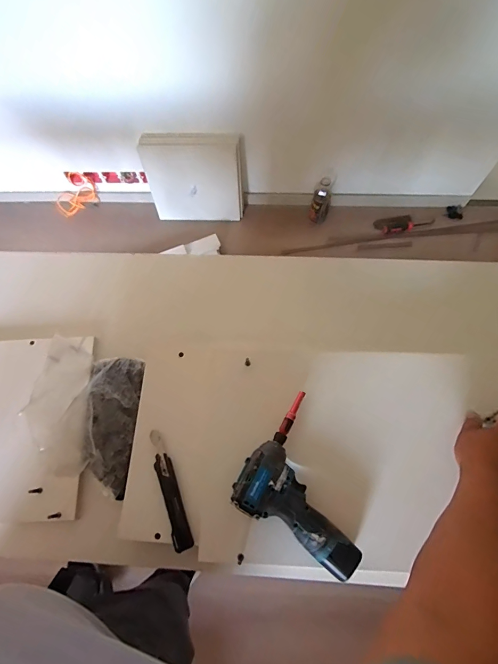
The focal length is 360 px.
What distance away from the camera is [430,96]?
4.645ft

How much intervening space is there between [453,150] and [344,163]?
441 millimetres

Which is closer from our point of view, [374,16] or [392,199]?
[374,16]

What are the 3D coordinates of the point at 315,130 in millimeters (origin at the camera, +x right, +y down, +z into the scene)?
(281, -850, 1538)

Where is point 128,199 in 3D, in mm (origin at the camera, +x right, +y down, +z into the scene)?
(-580, -638, 1739)

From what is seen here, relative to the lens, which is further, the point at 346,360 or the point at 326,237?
the point at 326,237

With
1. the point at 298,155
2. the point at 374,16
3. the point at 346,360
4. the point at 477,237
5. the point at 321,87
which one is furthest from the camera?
the point at 477,237

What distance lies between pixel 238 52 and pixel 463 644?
1667 mm

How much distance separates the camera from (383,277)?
2.471 feet

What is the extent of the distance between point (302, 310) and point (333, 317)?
2.69 inches

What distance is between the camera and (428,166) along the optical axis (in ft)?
5.293

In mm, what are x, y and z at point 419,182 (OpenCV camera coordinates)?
(780, -679, 1669)

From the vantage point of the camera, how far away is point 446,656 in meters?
0.291

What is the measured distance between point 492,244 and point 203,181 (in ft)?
4.633

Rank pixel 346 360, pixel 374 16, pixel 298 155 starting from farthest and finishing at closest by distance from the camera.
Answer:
1. pixel 298 155
2. pixel 374 16
3. pixel 346 360

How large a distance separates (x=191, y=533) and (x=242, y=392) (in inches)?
9.28

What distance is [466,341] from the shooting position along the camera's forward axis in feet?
2.224

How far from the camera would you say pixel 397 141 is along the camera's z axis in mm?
1556

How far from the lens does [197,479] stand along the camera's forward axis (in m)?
0.588

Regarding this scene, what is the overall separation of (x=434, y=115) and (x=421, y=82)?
14.4cm

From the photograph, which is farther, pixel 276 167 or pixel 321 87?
pixel 276 167

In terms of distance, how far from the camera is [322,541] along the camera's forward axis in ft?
1.636

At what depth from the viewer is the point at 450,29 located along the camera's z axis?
49.02 inches
